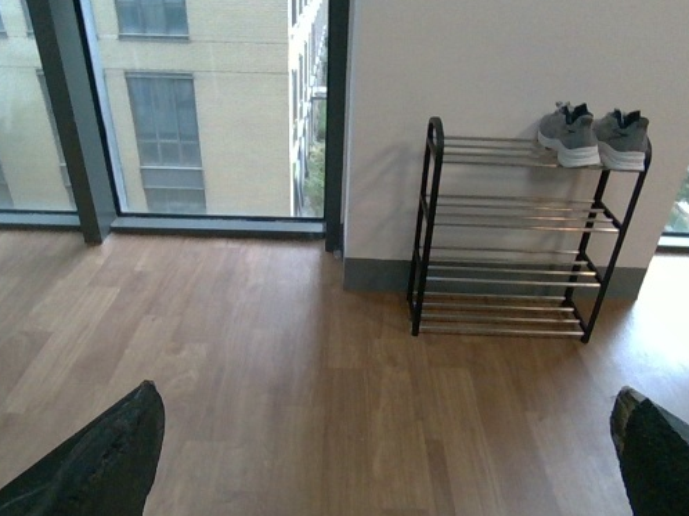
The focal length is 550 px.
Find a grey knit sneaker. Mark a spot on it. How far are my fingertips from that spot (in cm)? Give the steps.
Where the fingertips would meet: pixel (381, 400), depth ~ 10.2 cm
Grey knit sneaker: pixel (565, 132), depth ~ 110.5 cm
Ahead = object depth - fingertip depth = 110.5 - 10.2 = 100.3 cm
Right of the fingertips ~ 45.7 cm
Down from the fingertips ~ -32.8 cm
Distance = sqrt(ahead**2 + right**2 + down**2) = sqrt(100.3**2 + 45.7**2 + (-32.8)**2) = 115.0 cm
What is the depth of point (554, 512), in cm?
91.3
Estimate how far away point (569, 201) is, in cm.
130.7
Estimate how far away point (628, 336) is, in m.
1.32
